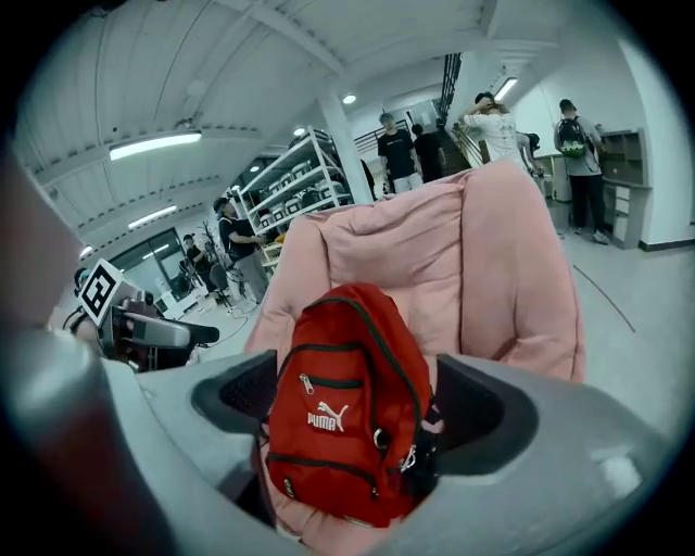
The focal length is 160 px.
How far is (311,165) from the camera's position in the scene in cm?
207.1

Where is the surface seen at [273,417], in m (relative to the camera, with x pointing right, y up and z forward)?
(-0.155, -0.287, 0.253)

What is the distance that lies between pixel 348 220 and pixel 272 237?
3168 millimetres

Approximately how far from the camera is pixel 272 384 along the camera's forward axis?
72mm

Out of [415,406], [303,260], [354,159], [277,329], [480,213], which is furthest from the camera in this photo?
[354,159]

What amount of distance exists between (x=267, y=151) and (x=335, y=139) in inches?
84.27

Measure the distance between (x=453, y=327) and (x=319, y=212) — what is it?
0.49 meters

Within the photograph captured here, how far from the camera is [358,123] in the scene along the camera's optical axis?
11.937 feet

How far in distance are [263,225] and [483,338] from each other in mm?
3606

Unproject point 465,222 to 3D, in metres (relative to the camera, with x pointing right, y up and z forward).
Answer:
(0.223, 0.104, 0.272)

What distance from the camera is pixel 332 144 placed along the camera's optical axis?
6.911 ft

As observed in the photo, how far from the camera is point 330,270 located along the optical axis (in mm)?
479

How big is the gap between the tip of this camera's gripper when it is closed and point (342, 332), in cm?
22.0

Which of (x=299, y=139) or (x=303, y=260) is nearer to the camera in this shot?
(x=303, y=260)

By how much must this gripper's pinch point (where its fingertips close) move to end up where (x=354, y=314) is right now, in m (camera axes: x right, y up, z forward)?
(0.015, -0.013, 0.168)

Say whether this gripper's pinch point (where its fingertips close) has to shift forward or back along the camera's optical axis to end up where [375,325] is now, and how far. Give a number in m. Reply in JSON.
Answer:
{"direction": "forward", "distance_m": 0.135}

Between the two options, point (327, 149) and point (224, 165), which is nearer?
point (327, 149)

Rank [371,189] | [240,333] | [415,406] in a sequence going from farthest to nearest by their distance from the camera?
[371,189] → [240,333] → [415,406]

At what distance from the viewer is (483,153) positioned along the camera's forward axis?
8.430ft

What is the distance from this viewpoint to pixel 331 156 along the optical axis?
2054 millimetres

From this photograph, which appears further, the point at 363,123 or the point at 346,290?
the point at 363,123

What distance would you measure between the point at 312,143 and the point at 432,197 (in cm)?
231.9

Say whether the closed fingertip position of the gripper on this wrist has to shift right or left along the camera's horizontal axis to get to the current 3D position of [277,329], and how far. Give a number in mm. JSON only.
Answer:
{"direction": "left", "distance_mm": 188}

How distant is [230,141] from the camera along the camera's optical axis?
2.08 meters

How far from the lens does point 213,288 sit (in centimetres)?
273.4

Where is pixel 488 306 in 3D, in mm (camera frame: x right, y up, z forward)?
(214, -48, 209)

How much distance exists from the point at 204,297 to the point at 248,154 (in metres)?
3.88
